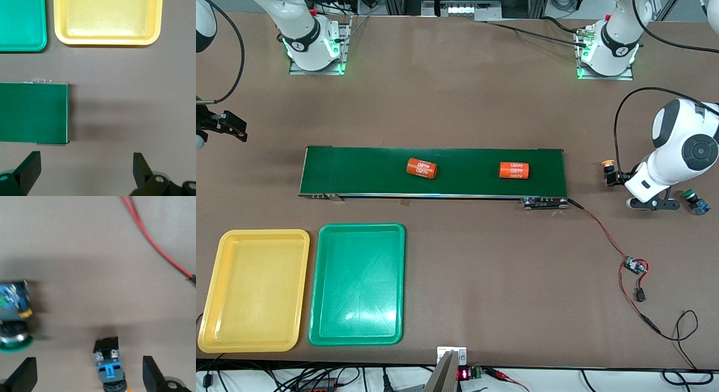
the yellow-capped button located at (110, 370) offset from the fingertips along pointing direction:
37mm
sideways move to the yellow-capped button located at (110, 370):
right: 19mm
